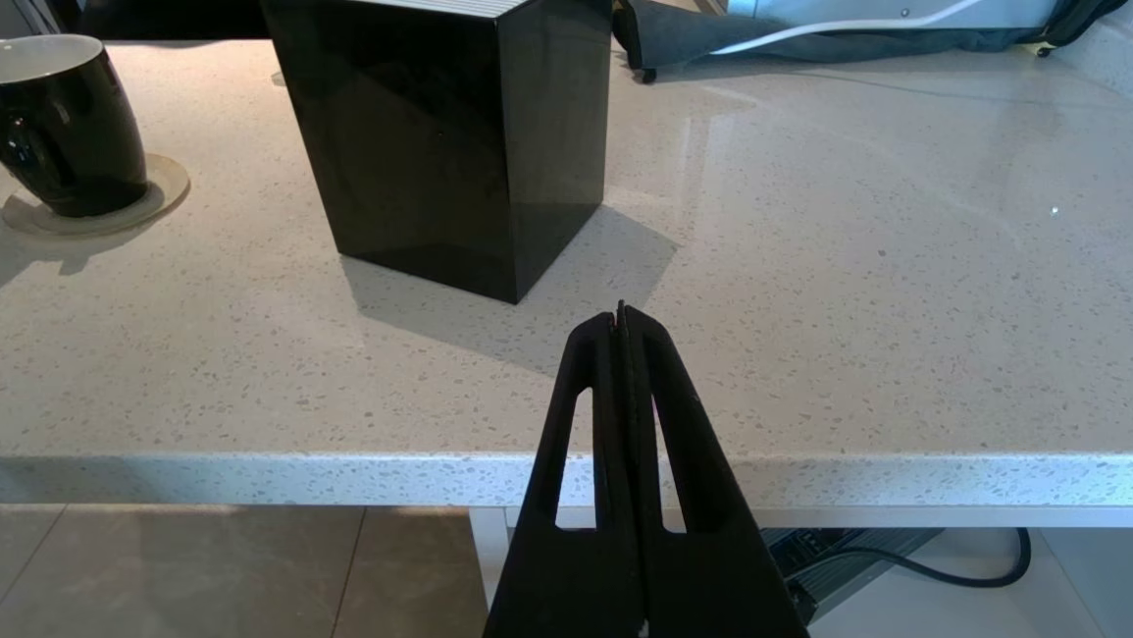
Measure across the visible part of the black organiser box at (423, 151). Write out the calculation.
Real size ~ 17.0 cm
Endpoints: (307, 151), (604, 151)
Size in pixels = 604 - 307 = 297 px
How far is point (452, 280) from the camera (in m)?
0.36
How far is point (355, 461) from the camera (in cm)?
28.0
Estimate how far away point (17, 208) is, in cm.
42.8
